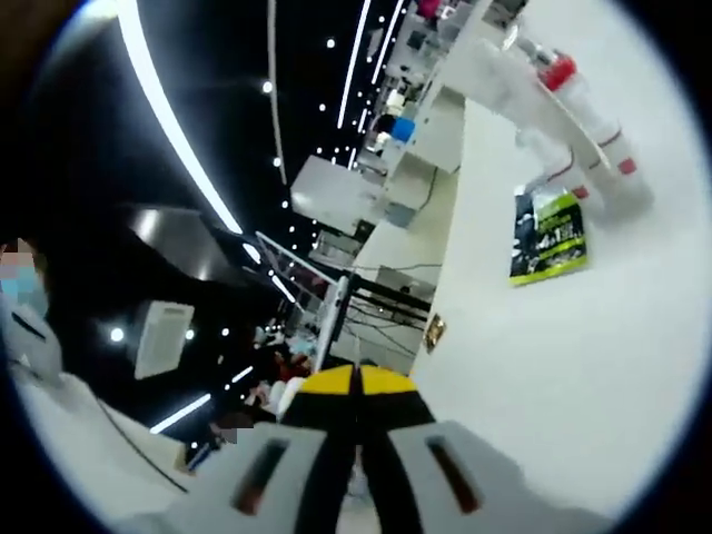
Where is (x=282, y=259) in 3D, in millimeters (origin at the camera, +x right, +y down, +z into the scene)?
(-211, -12, 627)

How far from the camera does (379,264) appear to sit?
1984mm

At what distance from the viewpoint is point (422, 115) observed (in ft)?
7.91

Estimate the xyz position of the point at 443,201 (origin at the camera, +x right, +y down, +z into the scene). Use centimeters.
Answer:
(113.6, -82.9, 288.0)

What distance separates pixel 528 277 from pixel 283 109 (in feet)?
13.35

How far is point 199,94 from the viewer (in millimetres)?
1458

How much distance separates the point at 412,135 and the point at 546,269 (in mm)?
2950

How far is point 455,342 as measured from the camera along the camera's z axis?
0.33m

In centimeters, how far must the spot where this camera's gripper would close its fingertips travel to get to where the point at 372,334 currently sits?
179.9

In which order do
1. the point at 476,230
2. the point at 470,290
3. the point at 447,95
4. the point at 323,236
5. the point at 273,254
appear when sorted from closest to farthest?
1. the point at 470,290
2. the point at 476,230
3. the point at 273,254
4. the point at 447,95
5. the point at 323,236

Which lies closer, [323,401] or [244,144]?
[323,401]

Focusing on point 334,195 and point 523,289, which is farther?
point 334,195

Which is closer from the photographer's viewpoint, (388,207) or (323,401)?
(323,401)

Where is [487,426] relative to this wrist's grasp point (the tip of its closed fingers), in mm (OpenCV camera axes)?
(129, 120, 48)

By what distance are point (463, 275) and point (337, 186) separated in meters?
4.47

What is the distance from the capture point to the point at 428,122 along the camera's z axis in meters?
2.18

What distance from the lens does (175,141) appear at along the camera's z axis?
1.23 metres

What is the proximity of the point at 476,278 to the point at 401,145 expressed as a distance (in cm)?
307.9

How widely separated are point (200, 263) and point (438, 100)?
8.878 ft

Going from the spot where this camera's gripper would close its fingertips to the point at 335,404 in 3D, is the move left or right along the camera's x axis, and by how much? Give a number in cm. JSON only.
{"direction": "left", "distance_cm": 2.0}

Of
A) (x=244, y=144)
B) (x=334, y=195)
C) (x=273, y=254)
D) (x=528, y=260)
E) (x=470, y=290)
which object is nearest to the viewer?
(x=528, y=260)

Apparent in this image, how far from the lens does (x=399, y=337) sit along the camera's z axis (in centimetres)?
185.6

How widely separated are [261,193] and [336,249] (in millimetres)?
2252

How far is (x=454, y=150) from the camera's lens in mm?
2419

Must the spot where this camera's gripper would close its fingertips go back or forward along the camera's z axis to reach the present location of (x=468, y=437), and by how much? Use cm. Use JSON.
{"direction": "back", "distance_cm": 7.8}

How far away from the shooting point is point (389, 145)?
309.4 cm

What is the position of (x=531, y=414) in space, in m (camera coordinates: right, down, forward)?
(0.159, 0.138, 0.134)
